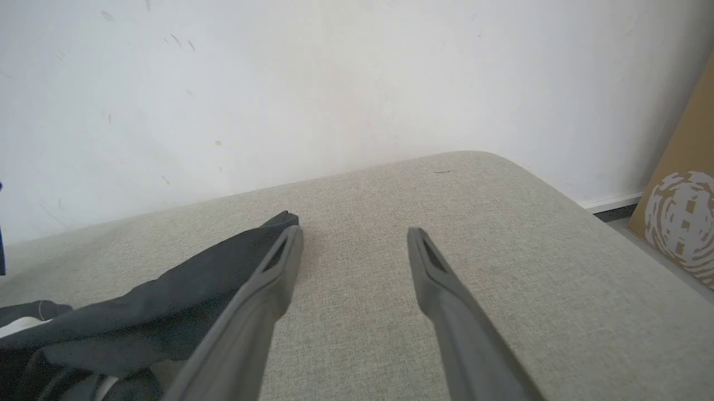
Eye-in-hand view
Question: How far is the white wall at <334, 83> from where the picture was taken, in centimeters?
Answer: Roughly 44.2cm.

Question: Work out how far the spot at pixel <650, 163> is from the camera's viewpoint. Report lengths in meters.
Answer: Roughly 0.591m.

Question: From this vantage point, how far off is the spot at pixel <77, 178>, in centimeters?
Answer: Roughly 48.5cm.

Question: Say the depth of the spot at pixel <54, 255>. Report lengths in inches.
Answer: Roughly 12.8in.

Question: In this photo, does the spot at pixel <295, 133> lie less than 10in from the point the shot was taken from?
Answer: Nope.

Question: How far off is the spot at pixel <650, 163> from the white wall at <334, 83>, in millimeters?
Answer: Roughly 724mm.

